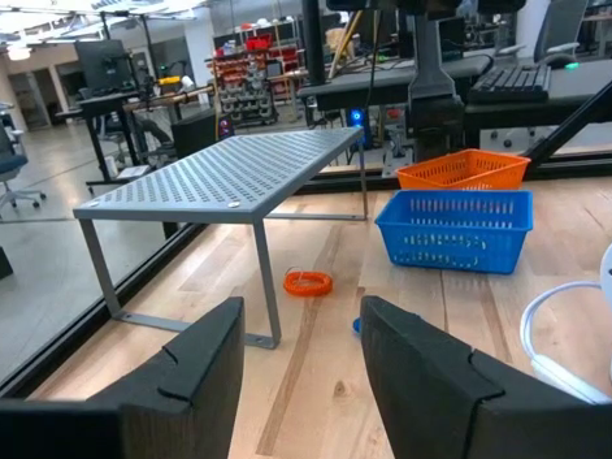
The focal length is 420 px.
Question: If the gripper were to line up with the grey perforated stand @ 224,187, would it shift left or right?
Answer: left

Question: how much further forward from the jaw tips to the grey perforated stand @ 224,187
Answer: around 12.0 inches

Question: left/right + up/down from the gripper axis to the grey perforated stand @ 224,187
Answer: left: 2.1 inches, down: 1.5 inches

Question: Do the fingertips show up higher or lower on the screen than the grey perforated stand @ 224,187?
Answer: lower

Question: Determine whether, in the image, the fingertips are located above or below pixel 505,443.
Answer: above

